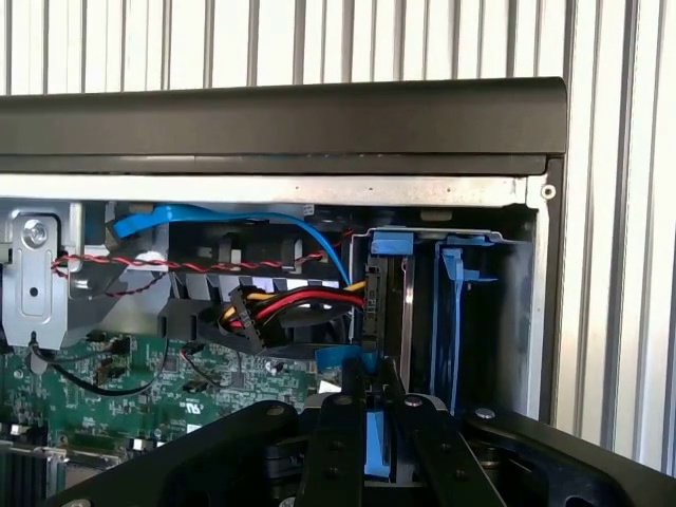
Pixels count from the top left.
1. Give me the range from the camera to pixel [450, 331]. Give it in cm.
It's roughly 20 cm from the lens.
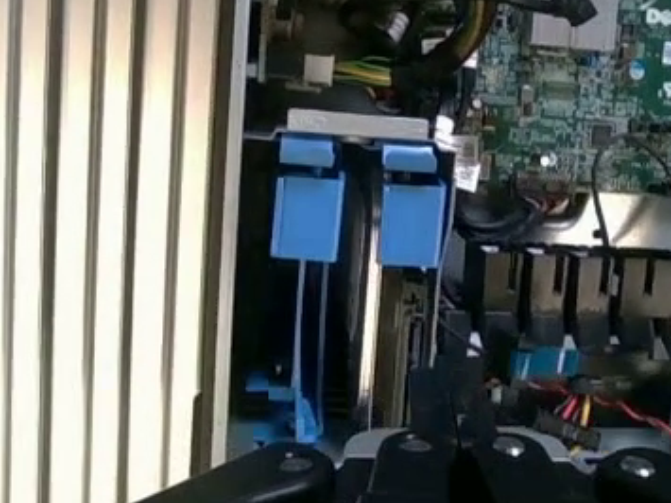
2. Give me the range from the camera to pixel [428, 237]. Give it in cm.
It's roughly 24 cm from the lens.
